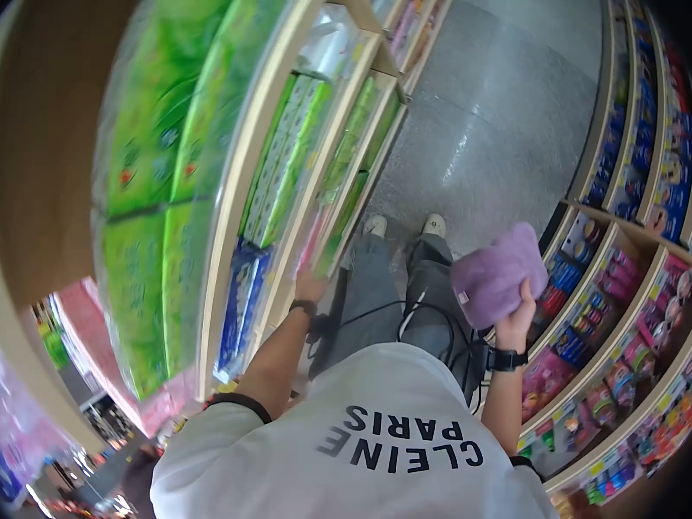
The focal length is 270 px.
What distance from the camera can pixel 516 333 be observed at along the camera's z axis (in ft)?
1.174

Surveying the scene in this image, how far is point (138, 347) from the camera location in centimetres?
25.4

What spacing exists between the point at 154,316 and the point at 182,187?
0.171 m

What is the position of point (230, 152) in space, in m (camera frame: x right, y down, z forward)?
(-0.123, -0.116, 0.251)

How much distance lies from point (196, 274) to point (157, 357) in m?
0.152

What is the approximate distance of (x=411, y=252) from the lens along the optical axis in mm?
1154

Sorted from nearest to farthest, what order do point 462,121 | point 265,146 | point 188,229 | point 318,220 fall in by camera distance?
point 188,229
point 265,146
point 318,220
point 462,121

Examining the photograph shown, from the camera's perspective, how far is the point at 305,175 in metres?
0.471

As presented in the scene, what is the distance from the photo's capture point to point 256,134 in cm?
25.9

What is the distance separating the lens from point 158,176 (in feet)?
0.594

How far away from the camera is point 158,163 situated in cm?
17.5

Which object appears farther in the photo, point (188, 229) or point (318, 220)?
point (318, 220)

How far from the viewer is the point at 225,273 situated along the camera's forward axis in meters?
0.348

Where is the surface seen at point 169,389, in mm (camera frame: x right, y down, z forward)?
(-315, 240, 360)

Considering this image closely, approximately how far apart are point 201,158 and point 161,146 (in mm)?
54

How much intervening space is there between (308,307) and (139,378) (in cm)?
35.8

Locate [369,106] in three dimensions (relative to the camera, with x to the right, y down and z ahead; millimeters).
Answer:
(66, -393, 602)

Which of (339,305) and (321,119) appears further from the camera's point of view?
(339,305)

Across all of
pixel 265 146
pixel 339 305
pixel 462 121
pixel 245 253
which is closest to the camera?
pixel 265 146

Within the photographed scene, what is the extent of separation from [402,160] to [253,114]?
3.327 ft

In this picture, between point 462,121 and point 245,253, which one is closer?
point 245,253

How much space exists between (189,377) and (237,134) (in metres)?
0.436

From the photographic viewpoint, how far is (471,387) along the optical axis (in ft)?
1.450
